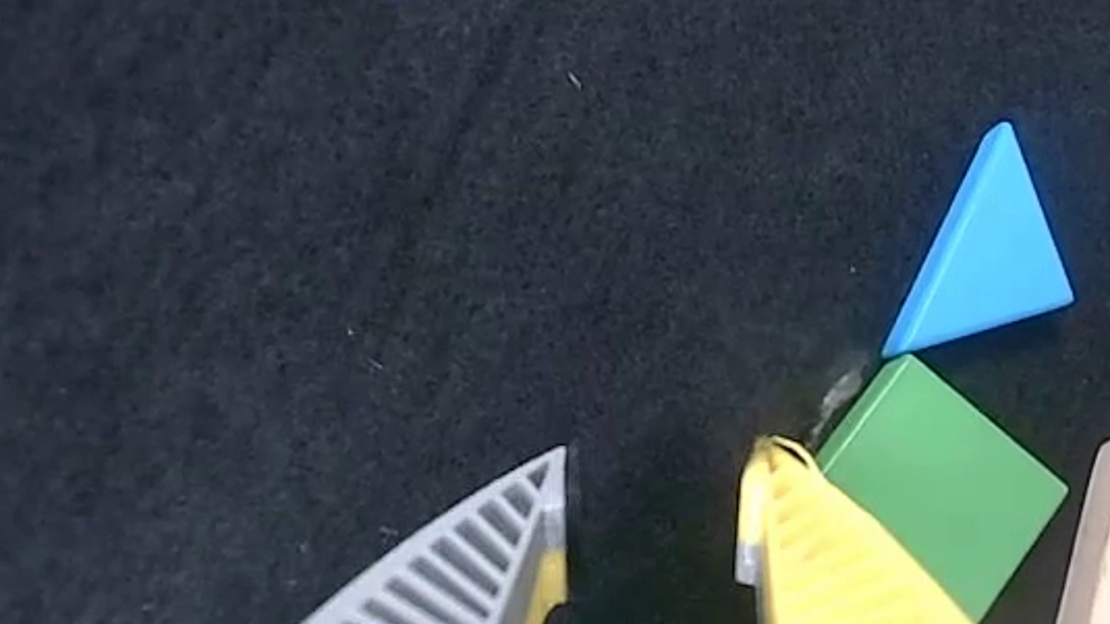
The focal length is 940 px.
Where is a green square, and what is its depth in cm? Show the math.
Location: (918, 455)
Edges: (852, 408), (1024, 556)
Size in pixels = sqrt((1024 - 852)^2 + (556 - 408)^2) = 227 px
Actual size ≈ 3.5 cm
Distance = focal length * actual size / size in pixels = 940 * 3.5 / 227 = 14.5 cm
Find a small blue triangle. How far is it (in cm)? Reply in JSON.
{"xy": [990, 272], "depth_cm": 15.5}
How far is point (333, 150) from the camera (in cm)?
15.3
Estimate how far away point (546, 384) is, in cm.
15.0
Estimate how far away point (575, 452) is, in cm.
14.9
